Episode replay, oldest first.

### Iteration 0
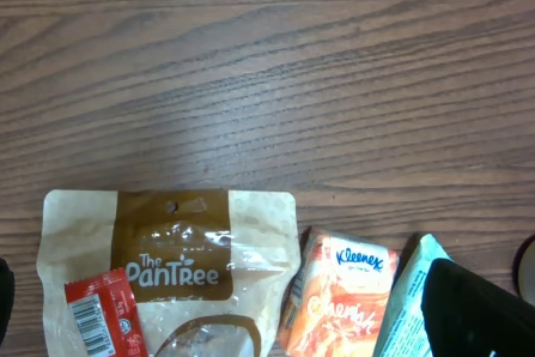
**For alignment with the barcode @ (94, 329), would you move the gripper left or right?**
left


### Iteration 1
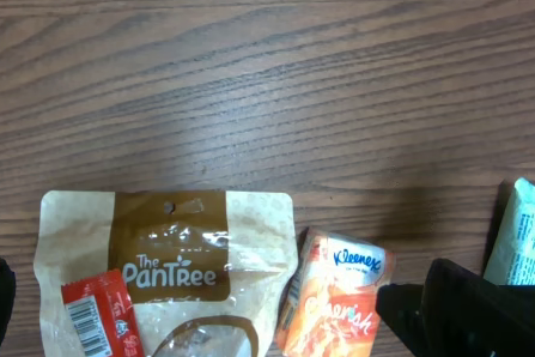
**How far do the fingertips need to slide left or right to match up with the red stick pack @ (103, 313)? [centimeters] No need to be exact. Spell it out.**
left by six centimetres

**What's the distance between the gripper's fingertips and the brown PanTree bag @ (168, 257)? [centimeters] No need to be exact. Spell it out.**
fourteen centimetres


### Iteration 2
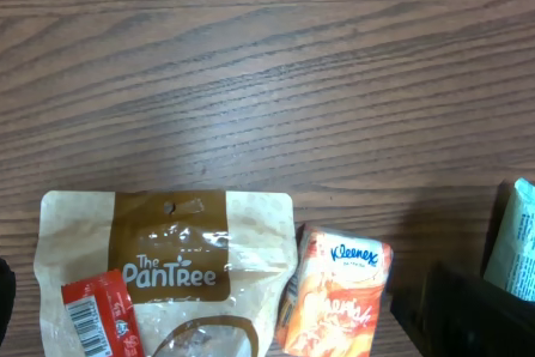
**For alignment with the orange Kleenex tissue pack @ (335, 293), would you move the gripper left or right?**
right

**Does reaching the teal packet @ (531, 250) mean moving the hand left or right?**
right

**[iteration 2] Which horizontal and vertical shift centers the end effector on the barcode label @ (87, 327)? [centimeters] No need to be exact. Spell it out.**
left by seven centimetres / down by ten centimetres


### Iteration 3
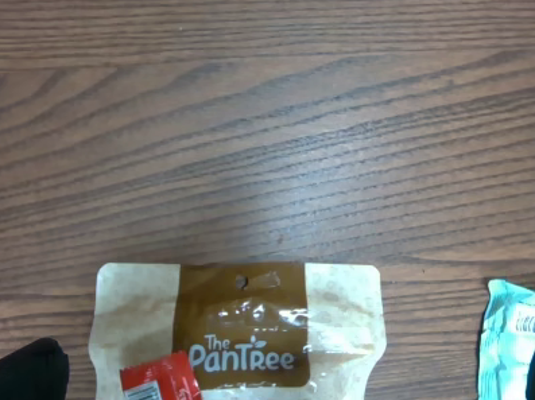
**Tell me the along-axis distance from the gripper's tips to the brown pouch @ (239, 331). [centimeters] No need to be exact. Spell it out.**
ten centimetres

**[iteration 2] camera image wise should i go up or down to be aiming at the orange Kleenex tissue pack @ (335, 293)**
down

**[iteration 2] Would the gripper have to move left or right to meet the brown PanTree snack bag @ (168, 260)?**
left

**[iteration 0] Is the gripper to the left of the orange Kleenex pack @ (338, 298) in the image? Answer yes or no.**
yes

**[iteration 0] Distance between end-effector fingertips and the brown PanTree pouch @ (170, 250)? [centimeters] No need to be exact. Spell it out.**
fourteen centimetres

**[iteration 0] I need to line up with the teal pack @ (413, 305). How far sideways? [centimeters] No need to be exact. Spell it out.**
right by five centimetres

